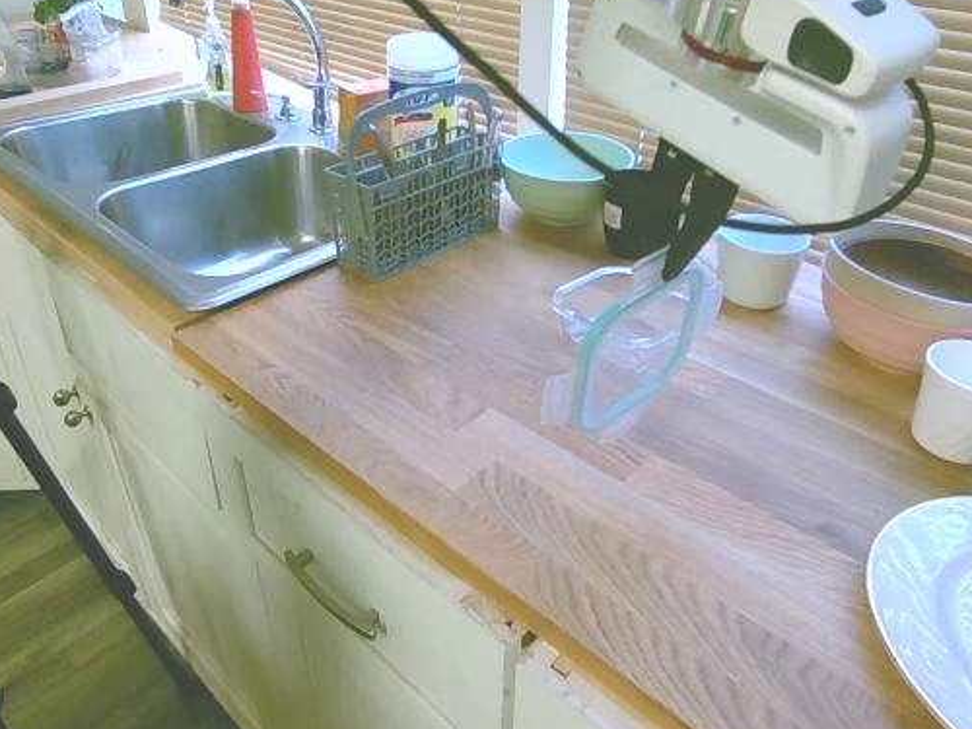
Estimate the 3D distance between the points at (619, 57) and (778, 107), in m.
0.108
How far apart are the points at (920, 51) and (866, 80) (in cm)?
3.4
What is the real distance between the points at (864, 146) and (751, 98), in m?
0.068
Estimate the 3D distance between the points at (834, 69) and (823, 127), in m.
0.039
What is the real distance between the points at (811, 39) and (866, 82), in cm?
3.1
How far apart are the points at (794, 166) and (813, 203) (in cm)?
2.1
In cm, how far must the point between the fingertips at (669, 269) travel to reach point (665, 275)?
1.3
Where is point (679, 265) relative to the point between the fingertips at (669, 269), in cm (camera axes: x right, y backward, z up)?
0.1, 1.9, 0.2
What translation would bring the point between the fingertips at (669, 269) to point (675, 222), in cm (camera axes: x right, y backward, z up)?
-0.4, 3.1, 2.9
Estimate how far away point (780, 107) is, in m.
0.380
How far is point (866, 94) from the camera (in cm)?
33.0
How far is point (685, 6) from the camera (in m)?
0.373
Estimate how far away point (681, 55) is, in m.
0.418
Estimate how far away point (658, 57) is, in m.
0.431
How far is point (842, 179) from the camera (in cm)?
36.2
